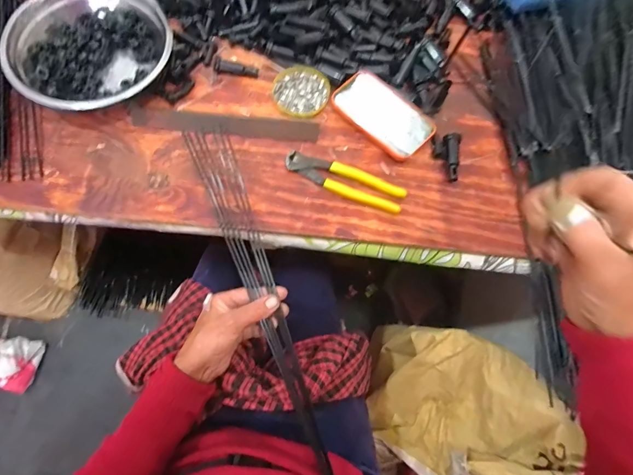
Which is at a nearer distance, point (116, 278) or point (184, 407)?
point (184, 407)

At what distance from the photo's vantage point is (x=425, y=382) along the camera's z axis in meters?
0.70

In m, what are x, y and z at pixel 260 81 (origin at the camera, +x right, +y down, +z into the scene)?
(-0.088, -0.236, 0.532)

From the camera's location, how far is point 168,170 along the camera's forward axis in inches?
18.82

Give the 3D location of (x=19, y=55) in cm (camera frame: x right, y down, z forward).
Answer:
(-42.6, -26.1, 46.8)

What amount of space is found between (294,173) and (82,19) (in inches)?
16.02

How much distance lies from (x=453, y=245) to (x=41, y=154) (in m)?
0.59

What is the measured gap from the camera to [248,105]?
20.53 inches

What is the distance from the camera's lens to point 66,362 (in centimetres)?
105.7

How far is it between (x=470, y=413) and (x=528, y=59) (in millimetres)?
595

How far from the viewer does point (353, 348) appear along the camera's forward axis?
562 mm

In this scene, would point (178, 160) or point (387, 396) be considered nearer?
point (178, 160)

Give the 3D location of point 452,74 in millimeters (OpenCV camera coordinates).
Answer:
(210, -256, 583)

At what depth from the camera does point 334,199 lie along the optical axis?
0.49m

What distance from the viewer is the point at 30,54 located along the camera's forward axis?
0.48 metres

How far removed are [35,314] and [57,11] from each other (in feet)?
3.08

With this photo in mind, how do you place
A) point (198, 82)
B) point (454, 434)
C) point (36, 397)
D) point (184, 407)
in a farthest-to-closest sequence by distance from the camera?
point (36, 397) > point (454, 434) > point (198, 82) > point (184, 407)

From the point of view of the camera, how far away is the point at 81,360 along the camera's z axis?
1.07m

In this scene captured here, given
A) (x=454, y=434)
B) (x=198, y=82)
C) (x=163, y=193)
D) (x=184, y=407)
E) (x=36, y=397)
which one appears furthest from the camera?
(x=36, y=397)

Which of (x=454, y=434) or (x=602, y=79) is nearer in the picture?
(x=602, y=79)

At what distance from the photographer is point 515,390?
631 millimetres

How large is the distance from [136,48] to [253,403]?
547 mm

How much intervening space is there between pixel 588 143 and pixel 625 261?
1.114 feet
